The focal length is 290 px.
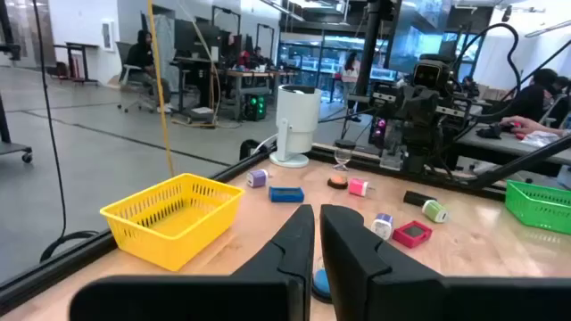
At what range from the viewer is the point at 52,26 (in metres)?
5.424

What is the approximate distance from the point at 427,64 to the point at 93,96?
19.303 ft

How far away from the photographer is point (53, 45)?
551.2 centimetres

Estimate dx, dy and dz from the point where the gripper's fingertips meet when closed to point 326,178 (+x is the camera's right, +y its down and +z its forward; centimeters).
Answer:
(7.8, 1.6, 55.5)

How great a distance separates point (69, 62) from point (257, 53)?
3.889 m

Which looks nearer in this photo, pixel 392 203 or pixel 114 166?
pixel 392 203

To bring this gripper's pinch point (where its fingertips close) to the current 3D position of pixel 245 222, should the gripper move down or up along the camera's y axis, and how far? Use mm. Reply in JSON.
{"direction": "down", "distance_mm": 73}

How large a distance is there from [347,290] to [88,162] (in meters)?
3.072

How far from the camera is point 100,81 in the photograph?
5.653 meters

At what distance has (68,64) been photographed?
18.417ft

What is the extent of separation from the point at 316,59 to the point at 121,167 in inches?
131.56

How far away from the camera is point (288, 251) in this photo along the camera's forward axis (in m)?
0.069

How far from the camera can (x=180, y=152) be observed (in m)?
3.081

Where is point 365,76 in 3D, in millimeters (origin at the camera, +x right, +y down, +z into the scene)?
(318, -358, 1183)

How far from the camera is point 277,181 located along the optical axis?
0.616m

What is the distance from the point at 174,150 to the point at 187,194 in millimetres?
2873

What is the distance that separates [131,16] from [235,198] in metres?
6.120

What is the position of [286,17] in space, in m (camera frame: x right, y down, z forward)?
(-0.016, -2.384, 4.696)

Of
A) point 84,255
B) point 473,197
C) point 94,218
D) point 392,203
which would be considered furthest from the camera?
point 94,218

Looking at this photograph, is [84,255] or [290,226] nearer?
[290,226]

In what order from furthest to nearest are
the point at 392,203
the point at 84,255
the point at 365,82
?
1. the point at 365,82
2. the point at 392,203
3. the point at 84,255

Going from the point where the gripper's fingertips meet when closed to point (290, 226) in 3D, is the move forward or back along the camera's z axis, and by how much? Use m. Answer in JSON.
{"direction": "back", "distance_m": 0.026}

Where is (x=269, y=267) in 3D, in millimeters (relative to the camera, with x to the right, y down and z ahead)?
(-4, 22, 61)

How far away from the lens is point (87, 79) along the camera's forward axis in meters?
5.621

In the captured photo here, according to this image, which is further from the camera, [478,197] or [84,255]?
[478,197]

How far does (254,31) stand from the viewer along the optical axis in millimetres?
4841

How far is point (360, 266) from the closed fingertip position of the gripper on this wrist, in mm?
47
